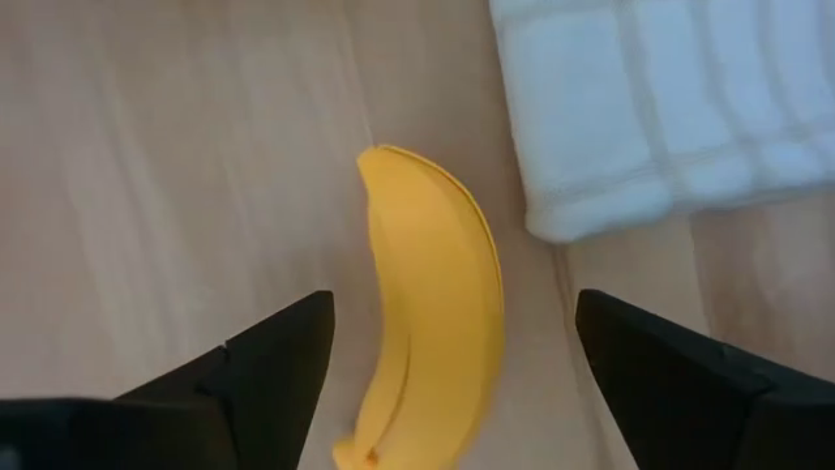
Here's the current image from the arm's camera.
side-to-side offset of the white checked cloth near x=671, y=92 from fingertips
2.2 in right, approximately.
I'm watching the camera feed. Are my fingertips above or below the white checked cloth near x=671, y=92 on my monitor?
In the shot, the fingertips are below the white checked cloth near x=671, y=92.
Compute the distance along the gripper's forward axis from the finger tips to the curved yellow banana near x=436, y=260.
Around 0.2 in to go.
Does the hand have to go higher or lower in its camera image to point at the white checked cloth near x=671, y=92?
Up, toward the white checked cloth near x=671, y=92.
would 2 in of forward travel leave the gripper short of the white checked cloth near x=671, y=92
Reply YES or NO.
NO
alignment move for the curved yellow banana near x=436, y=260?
Needs 0.2 in left and 0.5 in up to point at the curved yellow banana near x=436, y=260.
